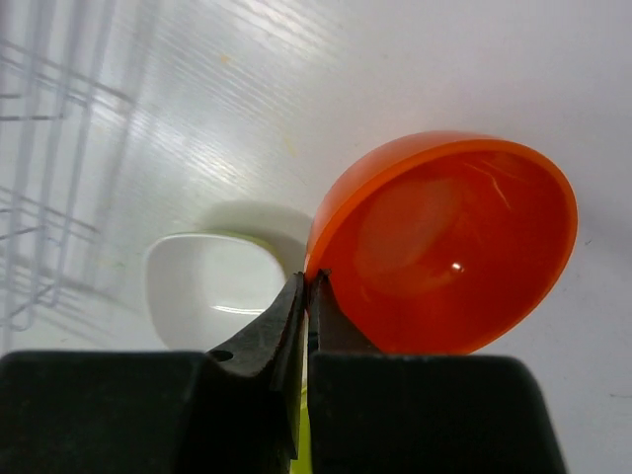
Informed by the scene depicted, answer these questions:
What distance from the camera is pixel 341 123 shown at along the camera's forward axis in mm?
256

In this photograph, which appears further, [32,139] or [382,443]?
[32,139]

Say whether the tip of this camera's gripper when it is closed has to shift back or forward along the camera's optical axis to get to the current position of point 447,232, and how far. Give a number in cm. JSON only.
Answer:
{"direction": "forward", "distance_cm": 4.3}

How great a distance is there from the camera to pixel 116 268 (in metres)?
0.318

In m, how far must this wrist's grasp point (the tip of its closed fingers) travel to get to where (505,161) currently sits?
0.089

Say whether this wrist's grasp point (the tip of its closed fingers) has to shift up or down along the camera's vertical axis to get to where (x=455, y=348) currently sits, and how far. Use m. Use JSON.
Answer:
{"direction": "down", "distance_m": 0.035}

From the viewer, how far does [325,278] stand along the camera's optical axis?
135 mm

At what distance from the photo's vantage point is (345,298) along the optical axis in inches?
7.06

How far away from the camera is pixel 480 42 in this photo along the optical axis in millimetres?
229

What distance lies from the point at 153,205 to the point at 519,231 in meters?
0.250

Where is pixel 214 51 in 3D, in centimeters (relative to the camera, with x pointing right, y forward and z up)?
(-7.1, 25.0, 11.9)

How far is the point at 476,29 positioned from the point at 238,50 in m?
0.146

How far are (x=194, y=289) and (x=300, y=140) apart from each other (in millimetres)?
142

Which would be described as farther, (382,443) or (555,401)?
(555,401)

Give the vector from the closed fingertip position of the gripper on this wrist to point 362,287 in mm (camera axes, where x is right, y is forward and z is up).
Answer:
(24, 39, -7)

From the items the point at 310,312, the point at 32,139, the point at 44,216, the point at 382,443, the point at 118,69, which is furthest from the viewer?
the point at 44,216

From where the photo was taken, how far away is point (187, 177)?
0.283 meters

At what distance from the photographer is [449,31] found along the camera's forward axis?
9.02 inches

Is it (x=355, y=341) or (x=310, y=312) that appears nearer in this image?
(x=355, y=341)

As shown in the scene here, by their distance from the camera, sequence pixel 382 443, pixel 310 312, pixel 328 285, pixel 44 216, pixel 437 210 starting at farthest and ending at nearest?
pixel 44 216 → pixel 437 210 → pixel 328 285 → pixel 310 312 → pixel 382 443

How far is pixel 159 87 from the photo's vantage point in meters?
0.262

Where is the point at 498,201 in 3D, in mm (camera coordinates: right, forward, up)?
(78, 174, 15)

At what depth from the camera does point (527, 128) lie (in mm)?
243

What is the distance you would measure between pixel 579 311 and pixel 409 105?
0.638 feet

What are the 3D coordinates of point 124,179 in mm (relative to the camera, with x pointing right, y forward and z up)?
(-150, 289, 42)

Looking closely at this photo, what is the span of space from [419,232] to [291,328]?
0.376ft

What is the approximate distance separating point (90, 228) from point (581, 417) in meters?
0.425
